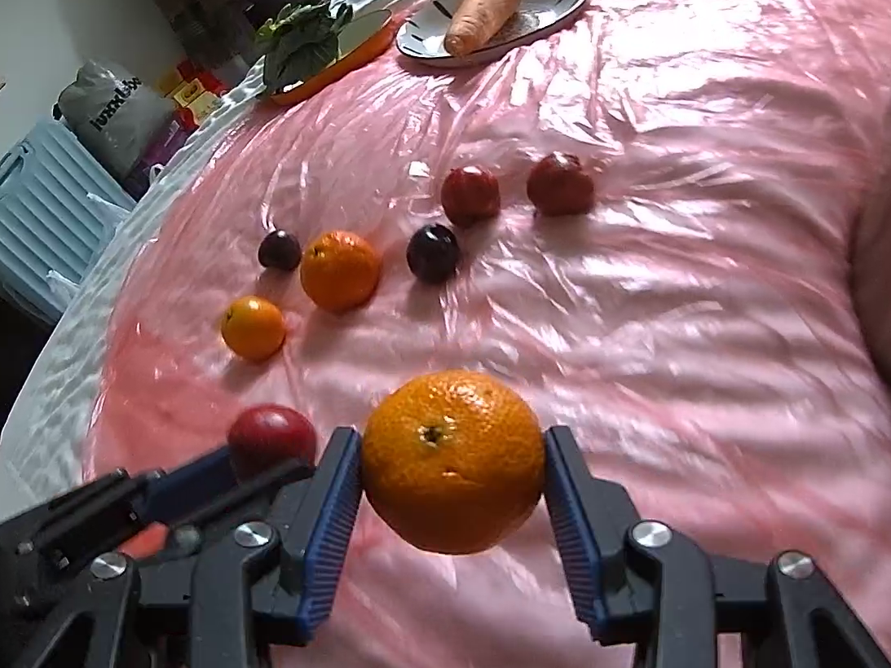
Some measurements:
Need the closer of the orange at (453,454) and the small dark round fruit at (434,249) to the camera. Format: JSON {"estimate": "orange"}
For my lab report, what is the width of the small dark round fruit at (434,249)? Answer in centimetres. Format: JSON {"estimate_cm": 2.8}
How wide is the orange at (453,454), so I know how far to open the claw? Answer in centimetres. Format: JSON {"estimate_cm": 4.0}
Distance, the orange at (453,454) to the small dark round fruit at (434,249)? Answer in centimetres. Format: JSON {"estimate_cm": 15.9}
